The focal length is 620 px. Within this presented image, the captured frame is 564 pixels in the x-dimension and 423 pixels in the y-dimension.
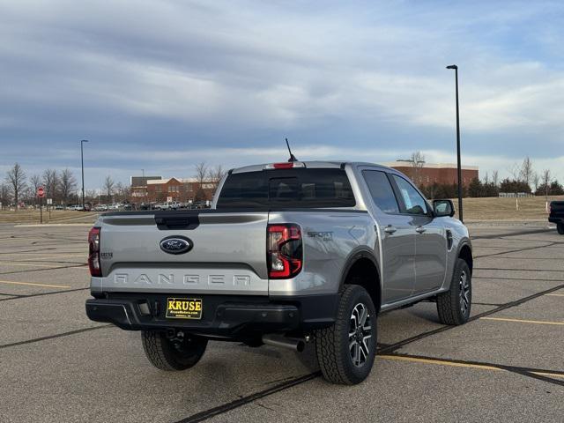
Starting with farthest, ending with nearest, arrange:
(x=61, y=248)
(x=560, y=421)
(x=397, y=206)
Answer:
(x=61, y=248) → (x=397, y=206) → (x=560, y=421)

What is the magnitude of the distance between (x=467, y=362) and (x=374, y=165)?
6.96ft

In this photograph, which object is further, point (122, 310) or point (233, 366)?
point (233, 366)

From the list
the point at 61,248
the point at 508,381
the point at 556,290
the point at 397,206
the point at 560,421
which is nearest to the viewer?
the point at 560,421

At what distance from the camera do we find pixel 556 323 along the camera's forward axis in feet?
24.0

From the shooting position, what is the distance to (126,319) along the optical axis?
474 cm

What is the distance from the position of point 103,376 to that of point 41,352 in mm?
1312

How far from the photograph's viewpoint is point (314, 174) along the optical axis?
20.1 feet

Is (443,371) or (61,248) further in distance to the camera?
(61,248)

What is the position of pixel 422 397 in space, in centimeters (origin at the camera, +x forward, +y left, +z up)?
(465, -106, -140)

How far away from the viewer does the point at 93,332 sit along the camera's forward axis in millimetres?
7285

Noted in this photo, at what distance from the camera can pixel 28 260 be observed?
17.2m

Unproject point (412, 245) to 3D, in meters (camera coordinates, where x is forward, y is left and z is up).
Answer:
(6.27, -1.33, -0.34)

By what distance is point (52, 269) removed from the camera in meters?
14.6

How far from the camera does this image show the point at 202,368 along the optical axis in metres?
5.71

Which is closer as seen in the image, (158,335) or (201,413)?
(201,413)

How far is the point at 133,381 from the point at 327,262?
6.72ft

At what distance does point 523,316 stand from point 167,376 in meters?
4.70

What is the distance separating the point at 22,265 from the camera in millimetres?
15609

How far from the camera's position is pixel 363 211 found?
553 centimetres

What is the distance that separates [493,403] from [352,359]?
1.11 meters

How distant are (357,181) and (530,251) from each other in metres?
13.5

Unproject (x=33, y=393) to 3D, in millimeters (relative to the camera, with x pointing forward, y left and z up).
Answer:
(4953, 1998, -1460)
